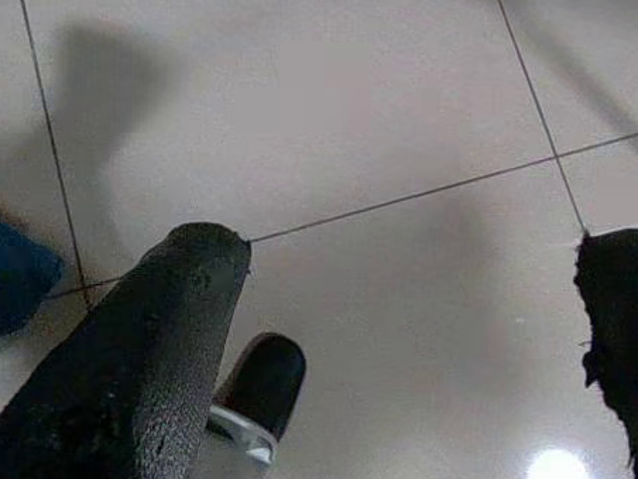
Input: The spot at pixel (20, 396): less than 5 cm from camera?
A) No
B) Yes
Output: A
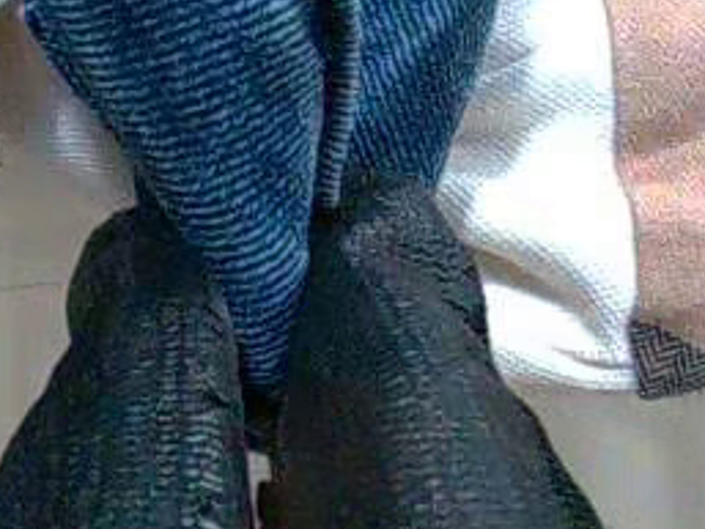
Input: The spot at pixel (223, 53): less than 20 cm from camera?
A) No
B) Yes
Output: B
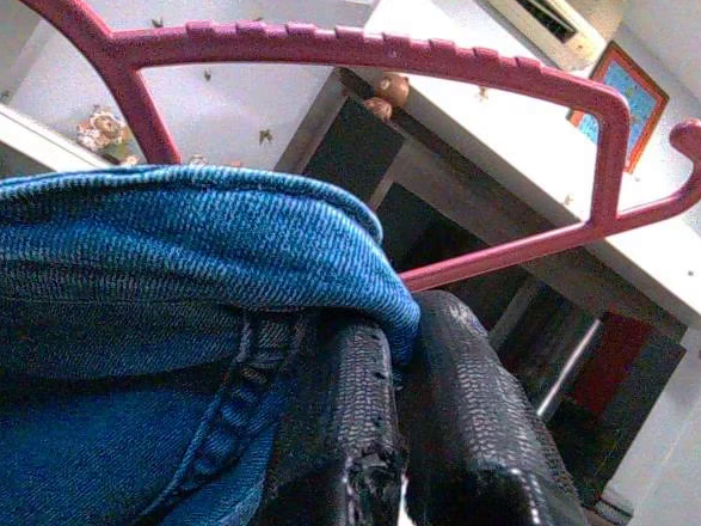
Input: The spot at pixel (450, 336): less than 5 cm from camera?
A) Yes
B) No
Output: B
